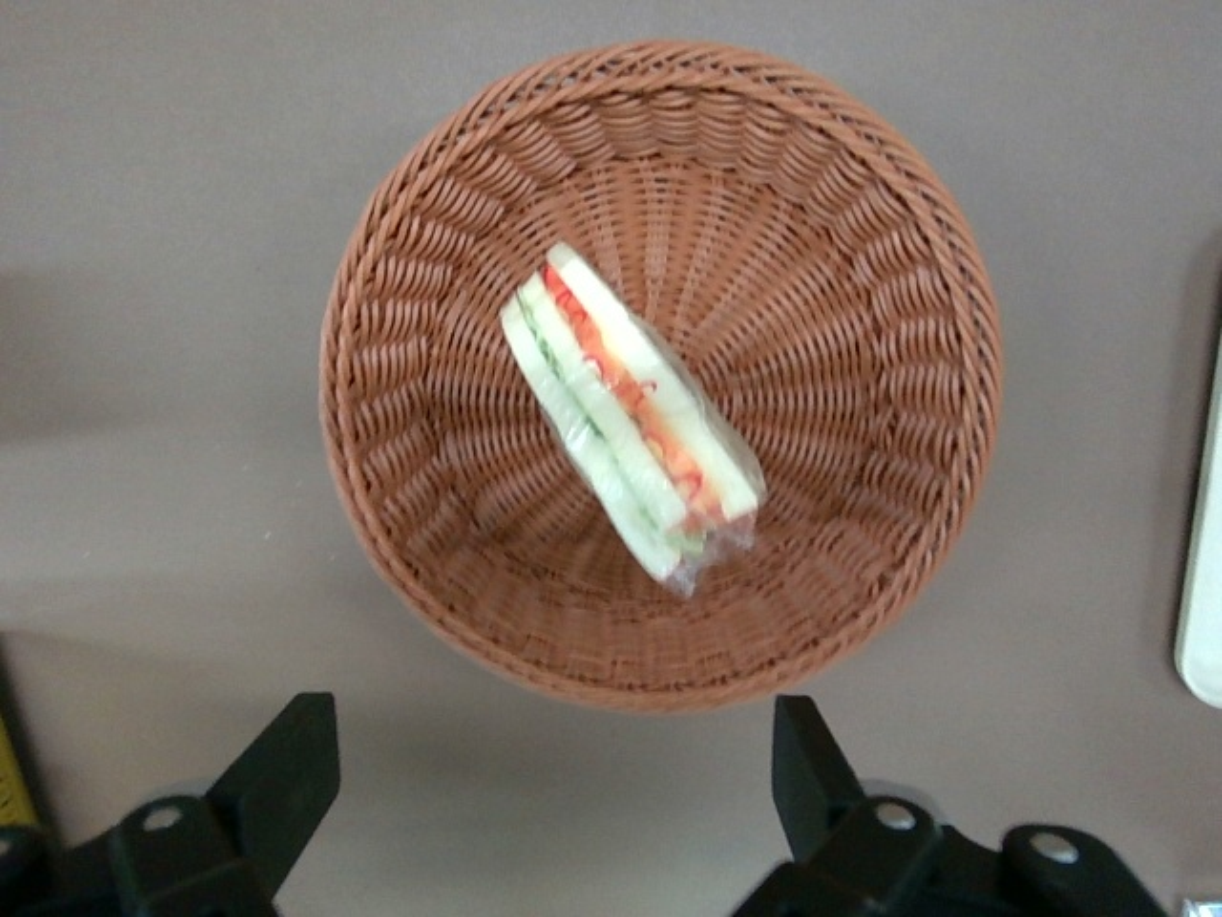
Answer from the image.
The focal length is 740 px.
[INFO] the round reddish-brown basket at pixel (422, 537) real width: 28.6 cm.
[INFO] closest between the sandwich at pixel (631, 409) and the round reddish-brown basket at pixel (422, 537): The sandwich.
